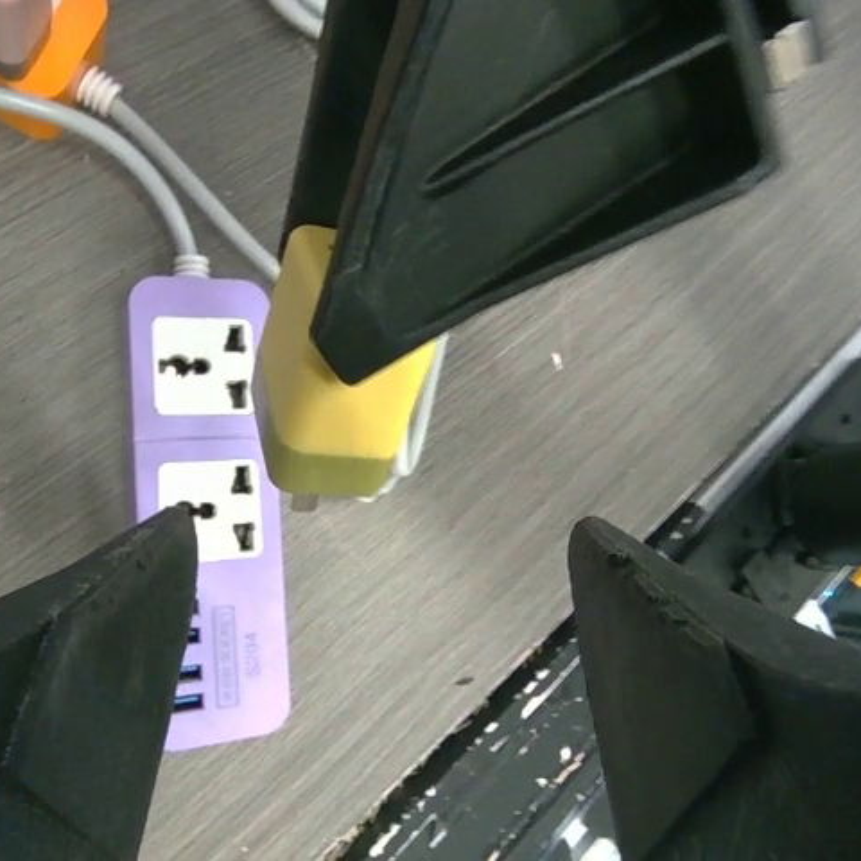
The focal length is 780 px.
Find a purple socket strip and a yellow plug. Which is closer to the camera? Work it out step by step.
Purple socket strip: at (194, 314), depth ≈ 26.5 cm
Yellow plug: at (332, 422), depth ≈ 14.9 cm
Compare the depths: 14.9 < 26.5
Closer to the camera: yellow plug
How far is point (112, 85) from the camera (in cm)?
27.5
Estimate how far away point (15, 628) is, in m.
0.087
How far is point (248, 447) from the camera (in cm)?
26.8
